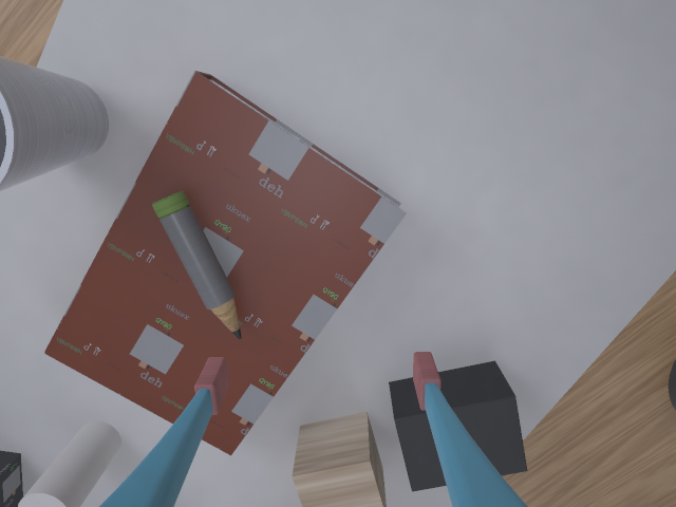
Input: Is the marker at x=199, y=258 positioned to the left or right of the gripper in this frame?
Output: Left, judging by the image.
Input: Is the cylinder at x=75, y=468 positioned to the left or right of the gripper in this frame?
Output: Left, judging by the image.
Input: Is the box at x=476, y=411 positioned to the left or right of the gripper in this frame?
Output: Right, judging by the image.
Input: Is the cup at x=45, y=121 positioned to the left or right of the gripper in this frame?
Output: Left, judging by the image.
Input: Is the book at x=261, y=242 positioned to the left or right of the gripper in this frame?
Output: Left, judging by the image.
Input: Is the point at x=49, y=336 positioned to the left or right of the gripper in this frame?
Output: Left, judging by the image.
